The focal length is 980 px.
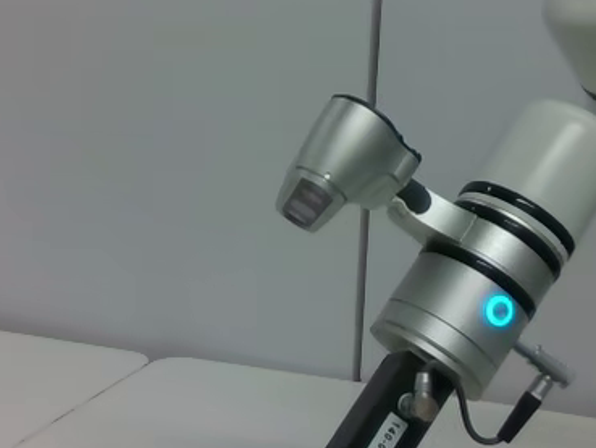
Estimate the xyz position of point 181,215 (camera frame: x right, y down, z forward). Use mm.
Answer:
(-98, -7, 823)

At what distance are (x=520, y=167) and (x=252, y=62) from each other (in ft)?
1.206

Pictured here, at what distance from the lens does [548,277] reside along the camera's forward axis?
448 mm

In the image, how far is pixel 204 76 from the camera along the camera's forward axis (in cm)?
79.9

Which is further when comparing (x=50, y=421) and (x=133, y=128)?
(x=133, y=128)

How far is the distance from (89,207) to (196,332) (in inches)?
5.65

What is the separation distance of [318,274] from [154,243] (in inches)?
5.84

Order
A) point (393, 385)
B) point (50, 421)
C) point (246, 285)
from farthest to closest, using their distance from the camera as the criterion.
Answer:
point (246, 285) > point (50, 421) > point (393, 385)

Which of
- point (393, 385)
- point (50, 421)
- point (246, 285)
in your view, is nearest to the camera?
point (393, 385)

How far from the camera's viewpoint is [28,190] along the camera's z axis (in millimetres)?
868

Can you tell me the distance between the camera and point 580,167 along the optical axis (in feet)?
1.496

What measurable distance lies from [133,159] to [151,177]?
0.022 meters

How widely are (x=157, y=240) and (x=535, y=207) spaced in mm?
447

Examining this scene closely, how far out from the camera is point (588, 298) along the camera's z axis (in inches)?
28.77

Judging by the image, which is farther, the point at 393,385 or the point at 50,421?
the point at 50,421

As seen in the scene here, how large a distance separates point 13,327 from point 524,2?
522 millimetres

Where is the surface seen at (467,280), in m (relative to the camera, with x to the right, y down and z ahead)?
(0.074, 0.025, 0.436)

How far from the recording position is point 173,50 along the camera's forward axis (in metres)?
0.804

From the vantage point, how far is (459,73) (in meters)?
0.732

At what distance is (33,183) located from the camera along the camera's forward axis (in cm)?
86.5

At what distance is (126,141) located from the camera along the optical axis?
32.64 inches

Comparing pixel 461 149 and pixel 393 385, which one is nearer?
pixel 393 385

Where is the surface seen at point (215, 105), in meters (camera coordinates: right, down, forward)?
(-0.067, -0.097, 0.799)
